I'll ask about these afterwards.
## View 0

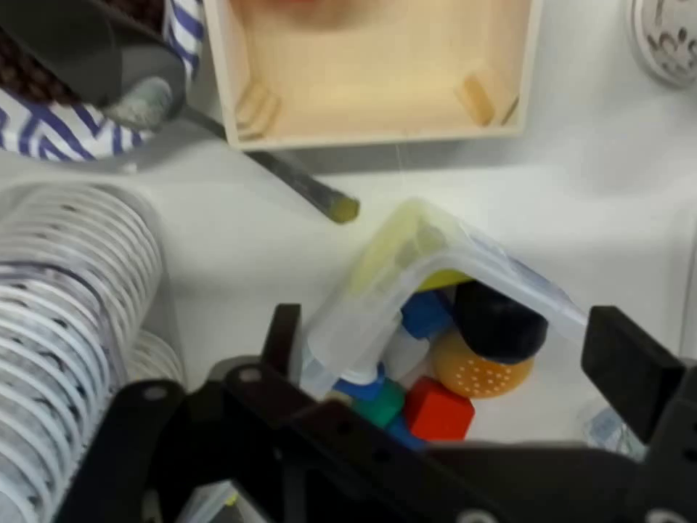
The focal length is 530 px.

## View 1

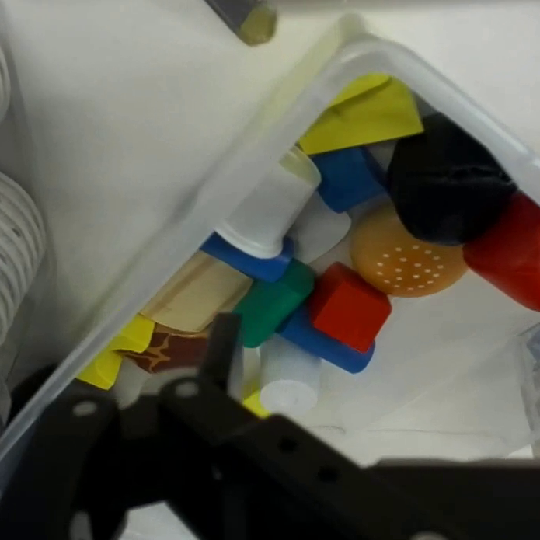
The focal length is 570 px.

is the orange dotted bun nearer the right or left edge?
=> right
